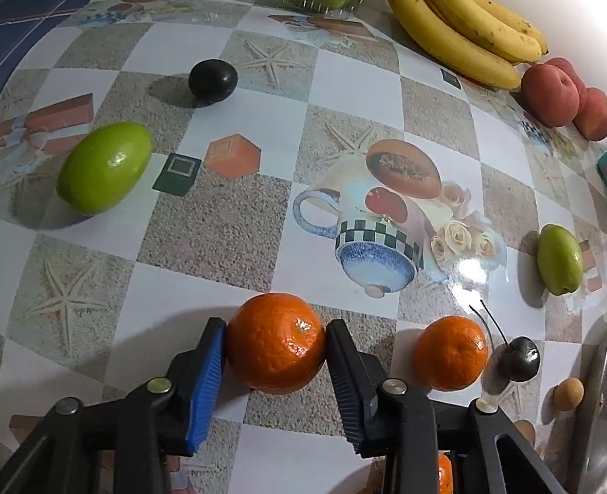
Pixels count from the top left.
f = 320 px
| lens-to-point (537, 196) distance | 215 millimeters |
| point (461, 380) camera depth | 124 millimeters |
| depth of point (426, 232) | 176 millimeters |
